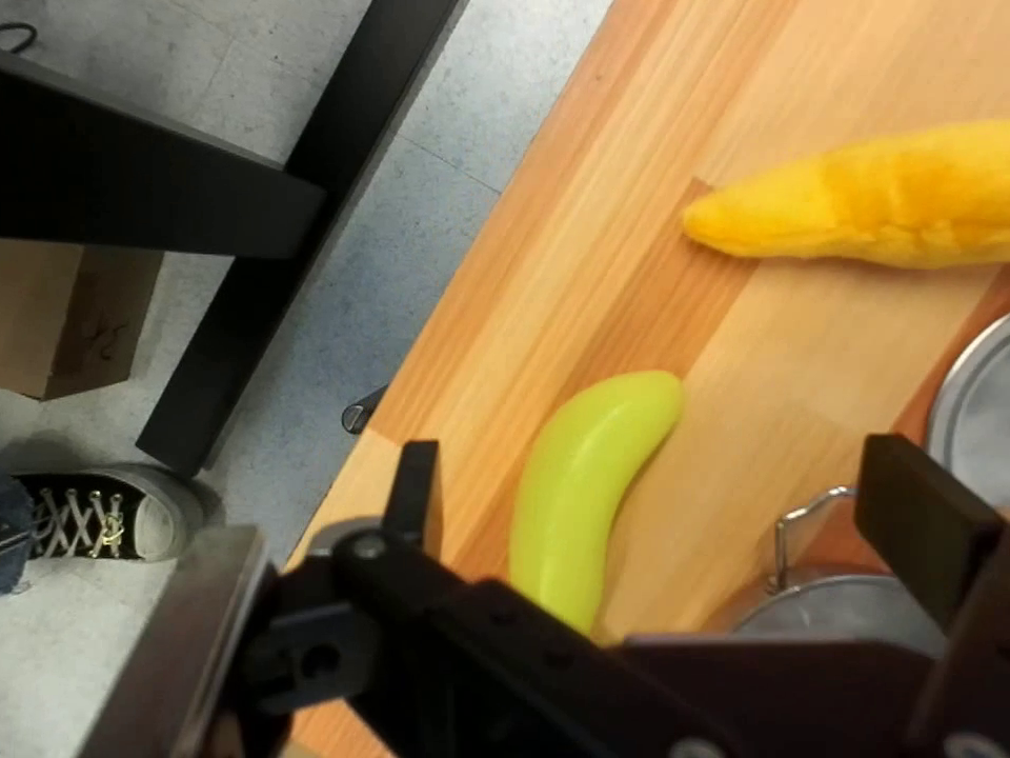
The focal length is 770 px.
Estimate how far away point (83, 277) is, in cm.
65.4
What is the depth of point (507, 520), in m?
0.24
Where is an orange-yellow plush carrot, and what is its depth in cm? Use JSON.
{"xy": [912, 195], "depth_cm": 19.2}
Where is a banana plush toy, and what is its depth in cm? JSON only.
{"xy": [576, 495], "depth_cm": 22.2}
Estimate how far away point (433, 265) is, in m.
0.78
